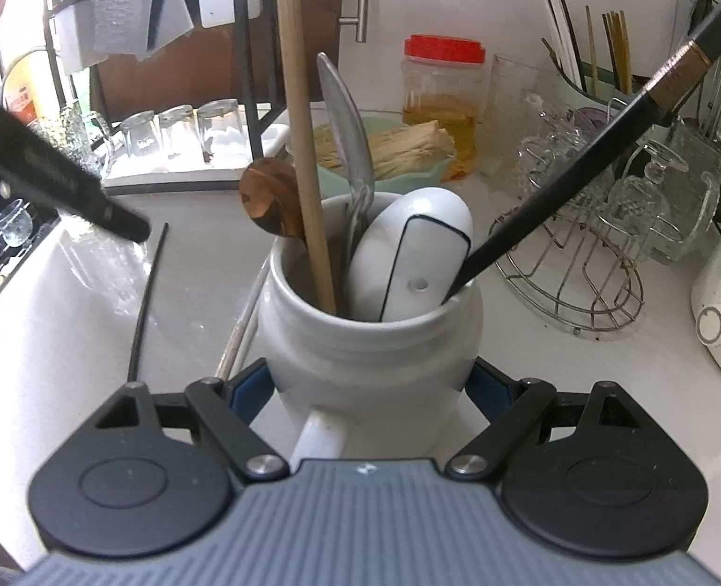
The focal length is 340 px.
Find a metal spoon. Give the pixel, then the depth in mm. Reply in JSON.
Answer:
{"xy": [349, 131], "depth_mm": 95}

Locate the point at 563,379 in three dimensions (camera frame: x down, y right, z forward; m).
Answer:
(0.062, 0.141, 0.204)

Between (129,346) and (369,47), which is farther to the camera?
(369,47)

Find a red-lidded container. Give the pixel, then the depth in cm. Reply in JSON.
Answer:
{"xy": [442, 94], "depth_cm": 31.7}

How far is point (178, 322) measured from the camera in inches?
9.34

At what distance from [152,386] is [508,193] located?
0.40m

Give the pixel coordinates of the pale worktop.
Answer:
(72, 348)

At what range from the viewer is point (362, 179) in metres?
0.10

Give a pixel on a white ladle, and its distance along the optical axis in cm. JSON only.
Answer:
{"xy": [410, 253], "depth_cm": 8.8}

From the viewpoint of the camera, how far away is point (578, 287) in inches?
10.25

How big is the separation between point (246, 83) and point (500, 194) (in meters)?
0.30

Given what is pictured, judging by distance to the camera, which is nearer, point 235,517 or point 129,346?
point 235,517

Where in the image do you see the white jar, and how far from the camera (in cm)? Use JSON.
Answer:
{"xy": [370, 340], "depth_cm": 8.4}

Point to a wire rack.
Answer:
[574, 281]

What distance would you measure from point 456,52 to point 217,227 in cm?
30.1

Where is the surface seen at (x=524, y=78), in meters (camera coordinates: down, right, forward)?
(-0.261, 0.200, 0.326)

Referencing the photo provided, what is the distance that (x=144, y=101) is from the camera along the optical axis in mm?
353

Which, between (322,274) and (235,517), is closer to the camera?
(235,517)

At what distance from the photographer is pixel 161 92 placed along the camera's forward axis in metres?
0.35

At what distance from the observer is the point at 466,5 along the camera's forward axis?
291 mm

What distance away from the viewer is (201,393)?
0.262 ft

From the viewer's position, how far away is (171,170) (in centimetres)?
38.0
